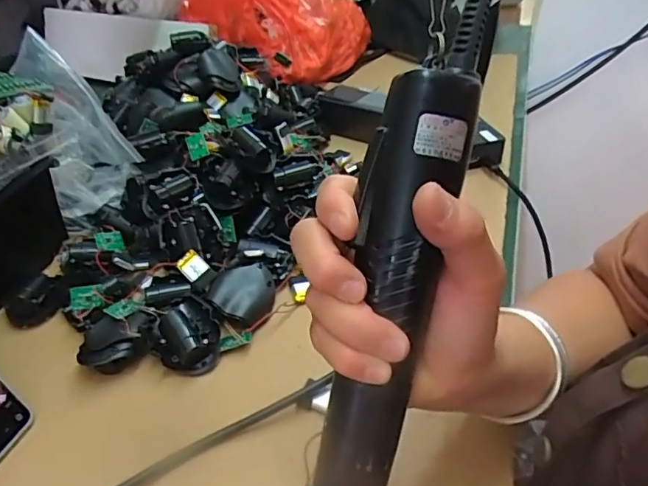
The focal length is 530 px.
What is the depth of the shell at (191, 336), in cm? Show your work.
Edges: (189, 296), (189, 375)
Real size ~ 6.0 cm
Size in pixels = 375 - 296 = 79 px
Depth = focal length * real size / size in pixels = 530 * 6.0 / 79 = 40.3 cm
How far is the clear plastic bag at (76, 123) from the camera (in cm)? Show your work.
Edges: (27, 27), (95, 212)
Real size ~ 20.7 cm
Size in pixels = sqrt((95 - 27)**2 + (212 - 27)**2) = 197 px
Depth = focal length * real size / size in pixels = 530 * 20.7 / 197 = 55.7 cm
